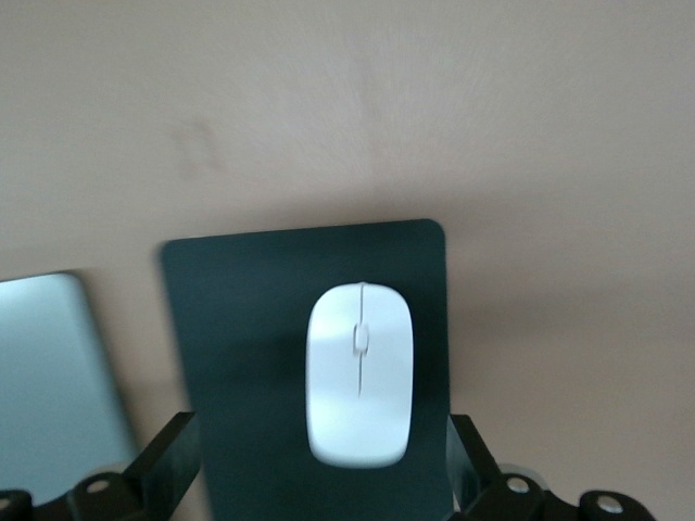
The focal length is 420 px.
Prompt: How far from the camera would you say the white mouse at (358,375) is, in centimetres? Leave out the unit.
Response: 25.3

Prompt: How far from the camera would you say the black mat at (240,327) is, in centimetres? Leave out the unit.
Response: 25.4

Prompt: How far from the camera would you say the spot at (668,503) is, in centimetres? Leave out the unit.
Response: 27.8

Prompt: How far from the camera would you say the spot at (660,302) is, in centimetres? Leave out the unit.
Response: 24.6

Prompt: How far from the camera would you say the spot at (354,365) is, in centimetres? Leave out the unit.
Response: 25.2

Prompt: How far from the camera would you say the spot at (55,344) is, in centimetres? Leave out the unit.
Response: 24.6

